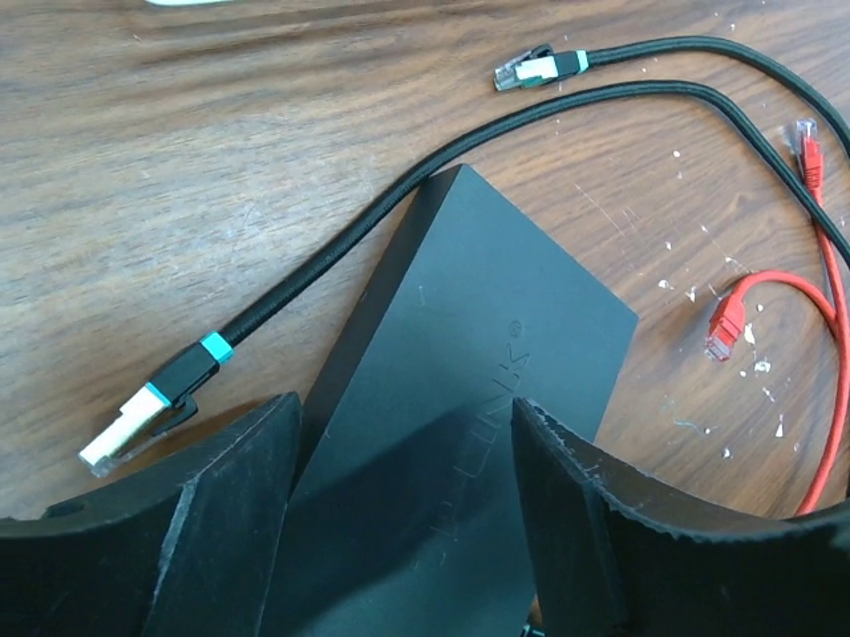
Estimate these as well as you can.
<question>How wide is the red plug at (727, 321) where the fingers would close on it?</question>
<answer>1.7 centimetres</answer>
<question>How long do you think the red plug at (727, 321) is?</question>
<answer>3.3 centimetres</answer>
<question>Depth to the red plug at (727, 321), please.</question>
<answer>25.9 centimetres</answer>
